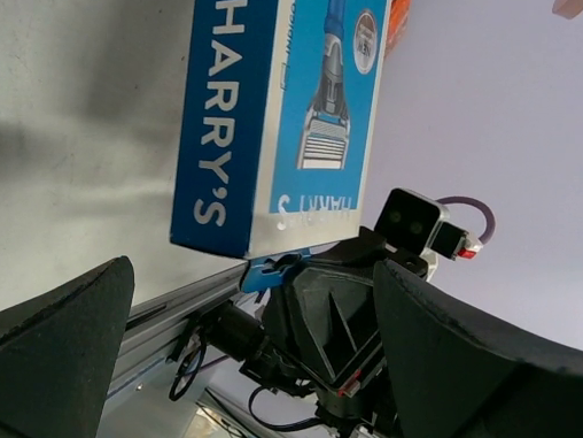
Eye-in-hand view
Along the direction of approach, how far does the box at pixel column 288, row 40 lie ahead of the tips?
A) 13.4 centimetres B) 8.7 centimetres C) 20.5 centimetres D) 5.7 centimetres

D

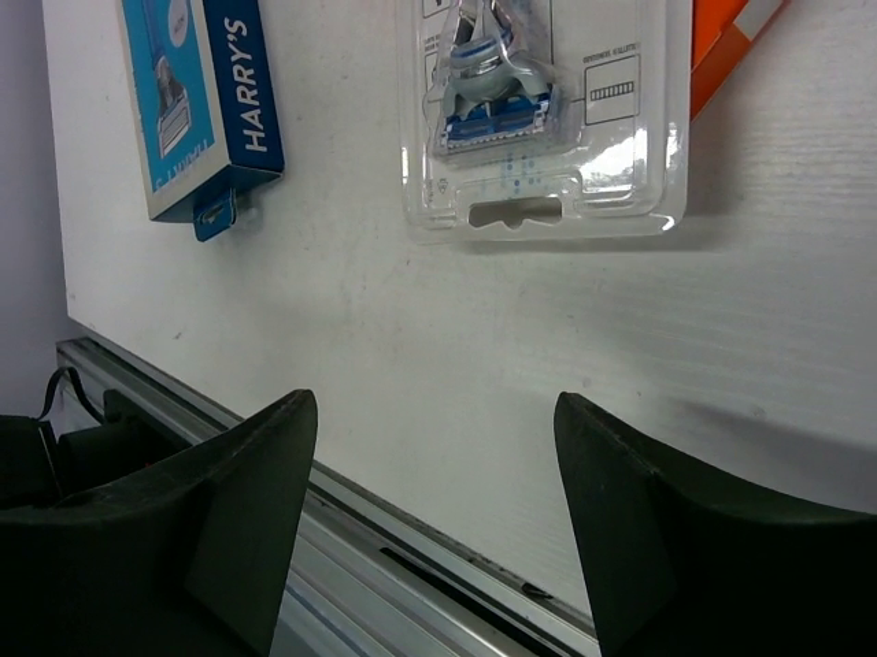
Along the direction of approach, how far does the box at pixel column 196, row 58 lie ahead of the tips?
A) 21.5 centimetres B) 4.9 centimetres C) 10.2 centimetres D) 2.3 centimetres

A

